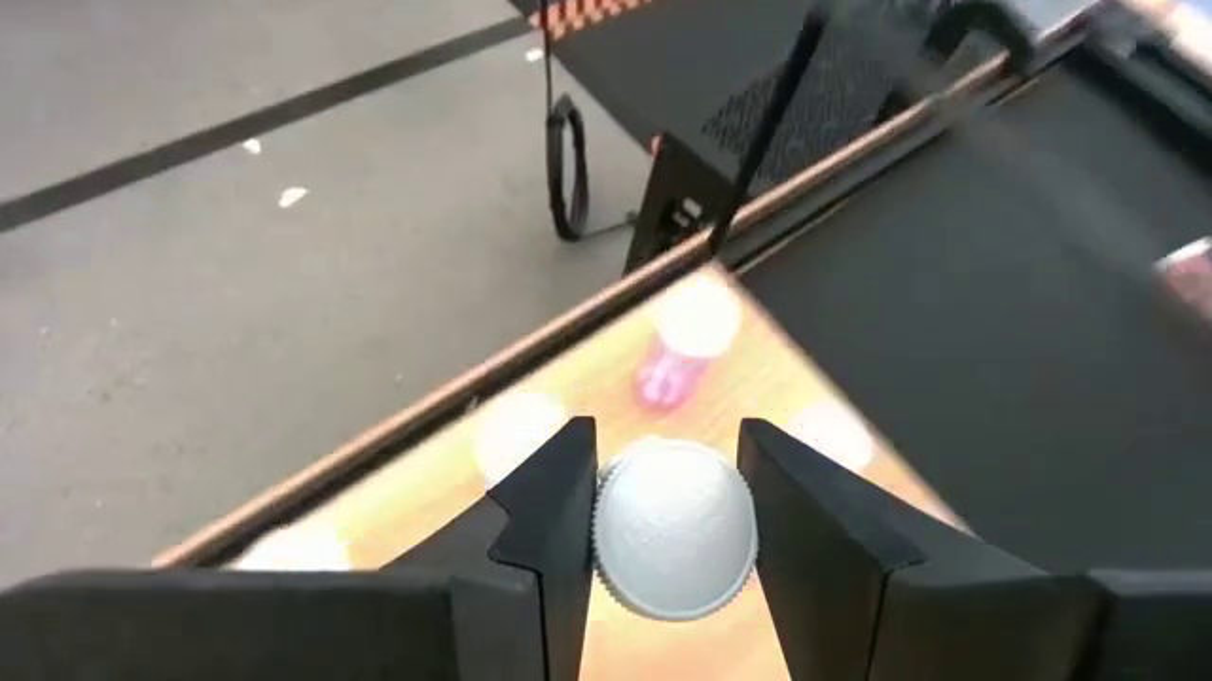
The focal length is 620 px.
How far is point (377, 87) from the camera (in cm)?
146.2
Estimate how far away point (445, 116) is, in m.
1.452
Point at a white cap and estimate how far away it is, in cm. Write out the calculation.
Position in the image: (675, 521)
Edge pixels: (675, 441), (675, 619)
Apparent span = 619 − 441 = 178 px
Physical span ≈ 2.6 cm
Depth = focal length × physical span / apparent span = 620 × 2.6 / 178 = 9.1 cm
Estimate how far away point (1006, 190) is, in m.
0.403
